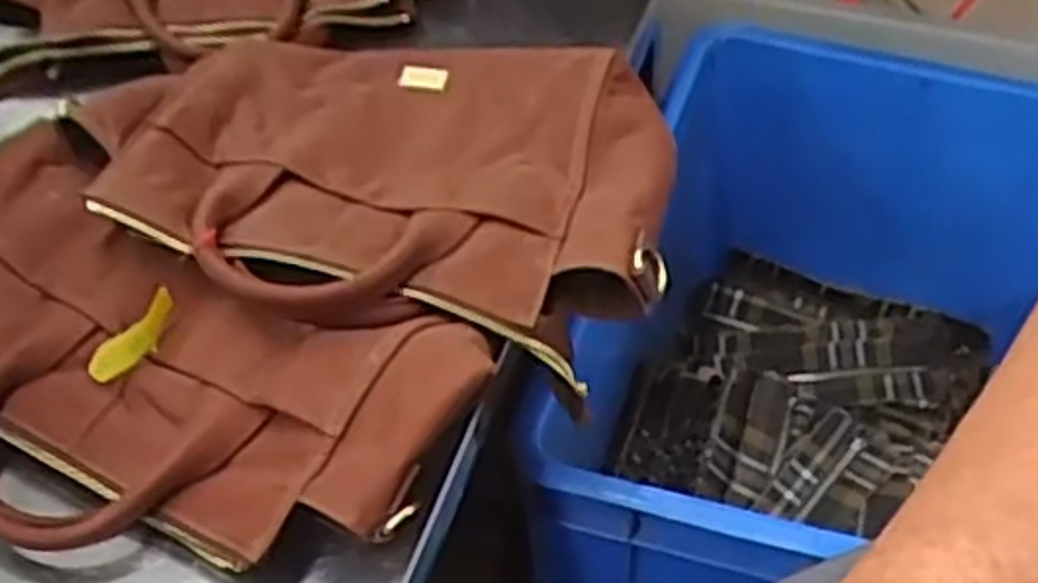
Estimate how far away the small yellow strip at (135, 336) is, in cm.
51.8
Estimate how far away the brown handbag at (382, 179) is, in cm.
58.1
